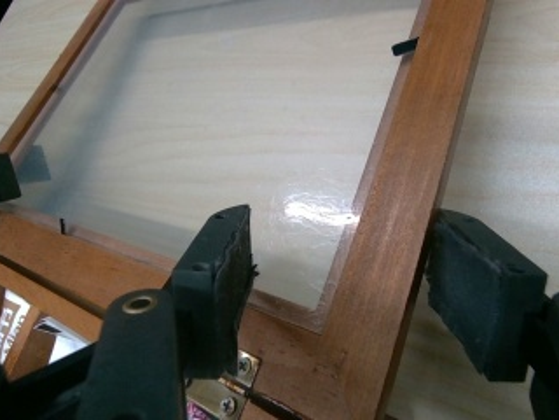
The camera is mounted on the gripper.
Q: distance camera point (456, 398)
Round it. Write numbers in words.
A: Eleven centimetres
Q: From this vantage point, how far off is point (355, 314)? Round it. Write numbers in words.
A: Eight centimetres
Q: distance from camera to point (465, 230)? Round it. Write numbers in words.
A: Eight centimetres
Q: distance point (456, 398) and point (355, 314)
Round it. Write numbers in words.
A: Six centimetres
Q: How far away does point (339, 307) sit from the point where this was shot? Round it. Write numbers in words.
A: Eight centimetres
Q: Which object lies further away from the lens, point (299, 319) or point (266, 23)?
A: Point (266, 23)
